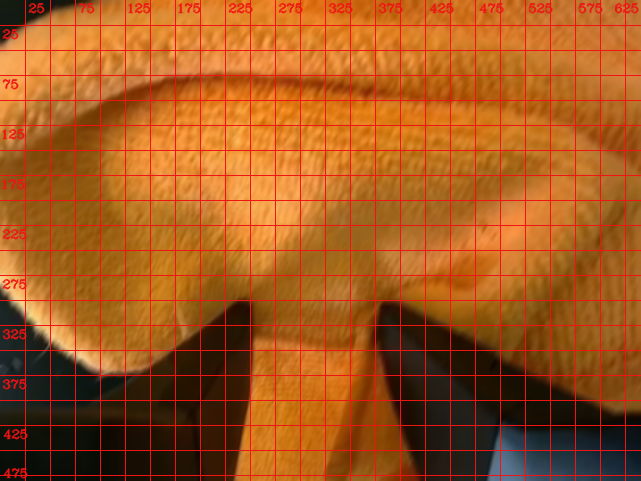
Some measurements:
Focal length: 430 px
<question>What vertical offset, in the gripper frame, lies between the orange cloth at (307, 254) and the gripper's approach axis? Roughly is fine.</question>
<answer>up 2 cm</answer>
